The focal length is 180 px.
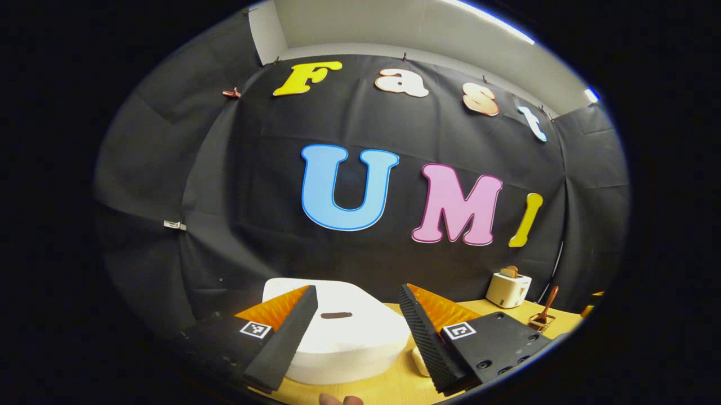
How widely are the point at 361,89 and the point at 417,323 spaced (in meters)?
0.802

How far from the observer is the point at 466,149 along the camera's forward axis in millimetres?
577

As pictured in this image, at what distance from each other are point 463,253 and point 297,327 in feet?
2.241

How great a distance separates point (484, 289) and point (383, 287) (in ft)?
1.631

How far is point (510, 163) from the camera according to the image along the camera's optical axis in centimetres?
56.2

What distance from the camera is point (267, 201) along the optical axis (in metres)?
0.584

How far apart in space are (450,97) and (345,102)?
472mm

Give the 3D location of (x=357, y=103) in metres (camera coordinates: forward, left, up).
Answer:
(0.586, 0.009, 0.454)

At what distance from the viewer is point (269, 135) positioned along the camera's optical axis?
57.7cm

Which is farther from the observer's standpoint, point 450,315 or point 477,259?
point 477,259

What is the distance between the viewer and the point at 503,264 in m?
0.591

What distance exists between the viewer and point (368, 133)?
1.924 feet

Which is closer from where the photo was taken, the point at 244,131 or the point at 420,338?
the point at 420,338

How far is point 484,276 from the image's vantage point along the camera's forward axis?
60.0 centimetres

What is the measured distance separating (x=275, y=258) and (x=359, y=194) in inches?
16.48

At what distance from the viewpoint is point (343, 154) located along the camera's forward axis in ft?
1.898

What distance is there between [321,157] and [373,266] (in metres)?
0.467

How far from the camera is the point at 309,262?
2.007ft

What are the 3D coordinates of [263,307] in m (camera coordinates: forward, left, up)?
(0.088, 0.063, -0.074)

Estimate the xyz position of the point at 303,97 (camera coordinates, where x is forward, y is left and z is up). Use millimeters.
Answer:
(584, 228, 509)

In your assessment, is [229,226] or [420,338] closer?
[420,338]
